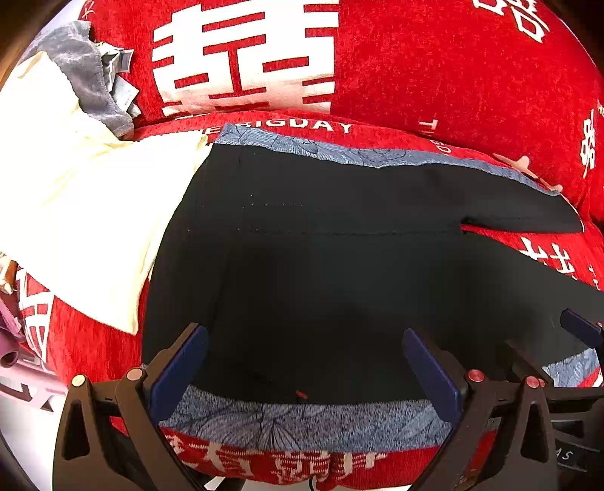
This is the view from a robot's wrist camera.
What's the spatial distance between the spot at (443, 299) and the spot at (321, 374)?
A: 0.219 meters
B: 0.117 meters
B
Find the real distance, not the image one, between the spot at (127, 340) and the spot at (298, 192).
A: 0.223 meters
B: 0.984 meters
C: 0.469 meters
A
If I drew a straight line from the spot at (378, 259) to the spot at (408, 210), how long would it be?
A: 0.131 meters
B: 0.276 meters
C: 0.062 meters
C
Depth to the spot at (127, 340), please.
A: 0.226 meters
B: 0.111 meters
C: 0.158 meters
C
Compare the depth of the spot at (443, 299) and the spot at (408, 210); which is closer to the camera?
A: the spot at (443, 299)
B: the spot at (408, 210)
A
i need the depth for the spot at (321, 374)
A: 0.076 meters
B: 0.152 meters
B
